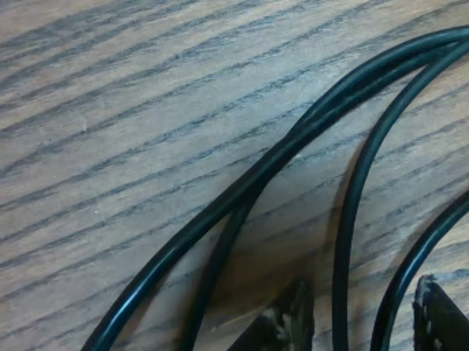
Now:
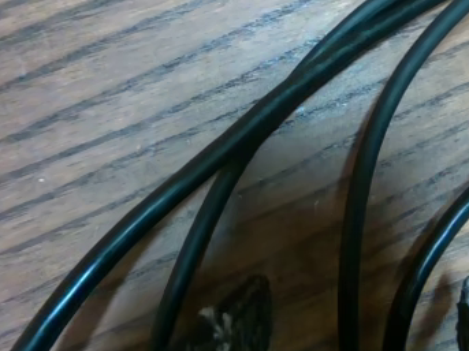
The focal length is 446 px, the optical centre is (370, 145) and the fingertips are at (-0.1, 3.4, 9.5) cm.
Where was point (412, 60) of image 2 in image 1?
[387, 119]
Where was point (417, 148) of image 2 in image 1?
[389, 185]
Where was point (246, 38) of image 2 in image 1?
[257, 101]
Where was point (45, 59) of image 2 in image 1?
[101, 117]
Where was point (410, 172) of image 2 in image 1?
[383, 204]
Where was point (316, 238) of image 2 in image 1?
[310, 255]
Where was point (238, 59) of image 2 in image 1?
[250, 117]
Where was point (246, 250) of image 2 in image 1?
[256, 266]
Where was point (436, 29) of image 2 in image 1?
[406, 95]
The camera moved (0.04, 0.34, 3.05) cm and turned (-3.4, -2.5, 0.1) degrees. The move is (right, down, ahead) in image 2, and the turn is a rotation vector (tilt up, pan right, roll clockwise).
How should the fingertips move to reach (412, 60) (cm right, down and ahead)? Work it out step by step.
Same point in image 1: (387, 119)
Lens distortion: small
With the camera's turn undone = (387, 119) rotated by (3.4, 2.5, -0.1) degrees = (407, 92)
Parallax in y = 92 - 60 = 32 px
Pixels from centre = 92 - 145 = -53 px
Depth = (focal length * move down - pixels from centre * move ahead) / parallax = (446 * 0.34 - (-53) * 3.05) / 32 = (151.64 - (-161.65)) / 32 = 313.29 / 32 = 9.8 cm
Right of the camera = (x - centre x) * depth / focal length = (412 - 370) * 9.8 / 446 = 0.9 cm
Down from the camera = (y - centre y) * depth / focal length = (60 - 145) * 9.8 / 446 = -1.9 cm
From the fingertips = (right, down, depth) - fingertips = (0.9, -1.9, 9.8) - (-0.1, 3.4, 9.5) = (1.0, -5.3, 0.3) cm
Would the fingertips close on that exact spot? no
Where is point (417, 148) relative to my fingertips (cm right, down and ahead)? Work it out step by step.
Same point in image 1: (389, 185)
Lens distortion: small
With the camera's turn undone = (389, 185) rotated by (3.4, 2.5, -0.1) degrees = (408, 158)
Parallax in y = 158 - 148 = 10 px
Pixels from centre = 158 - 145 = 13 px
Depth = (focal length * move down - pixels from centre * move ahead) / parallax = (446 * 0.34 - 13 * 3.05) / 10 = (151.64 - 39.65) / 10 = 111.99 / 10 = 11.2 cm
Right of the camera = (x - centre x) * depth / focal length = (417 - 370) * 11.2 / 446 = 1.2 cm
Down from the camera = (y - centre y) * depth / focal length = (148 - 145) * 11.2 / 446 = 0.1 cm
From the fingertips = (right, down, depth) - fingertips = (1.2, 0.1, 11.2) - (-0.1, 3.4, 9.5) = (1.3, -3.3, 1.7) cm
Would the fingertips close on that exact spot? no
